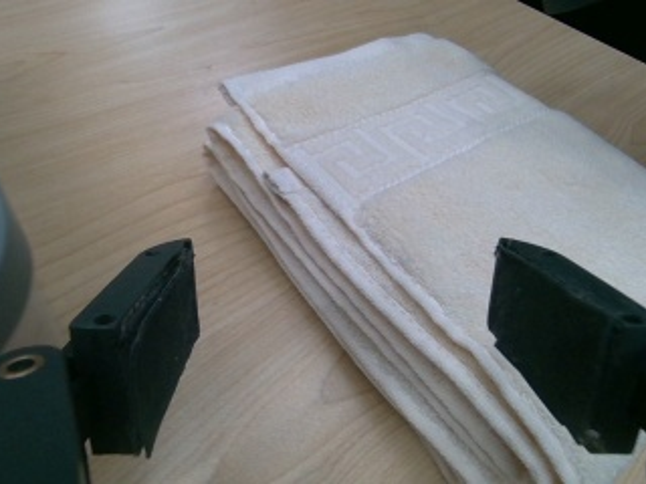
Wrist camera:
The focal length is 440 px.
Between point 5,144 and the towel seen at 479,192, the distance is twenty-four centimetres.
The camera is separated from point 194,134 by twenty-five centimetres.
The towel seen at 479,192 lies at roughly nineteen centimetres from the camera.
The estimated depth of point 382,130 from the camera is twenty-one centimetres.
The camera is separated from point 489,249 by seventeen centimetres.
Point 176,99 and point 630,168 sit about twenty-four centimetres from each other.
